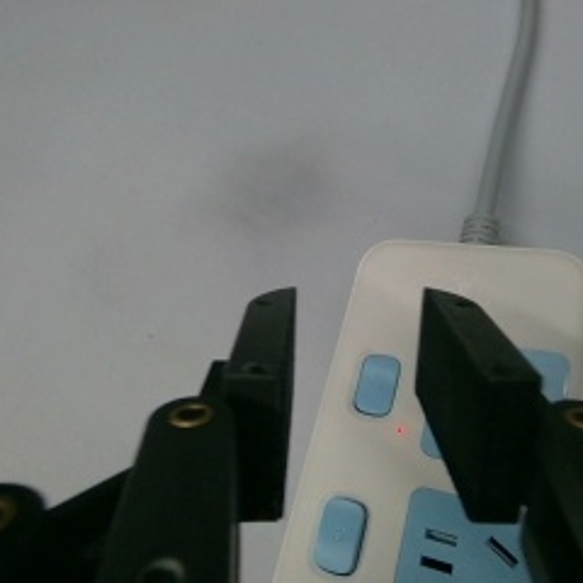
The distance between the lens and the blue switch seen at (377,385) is 15.1 centimetres.
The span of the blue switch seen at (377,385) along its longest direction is 1.7 centimetres.
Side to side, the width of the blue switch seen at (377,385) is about 1.1 centimetres.
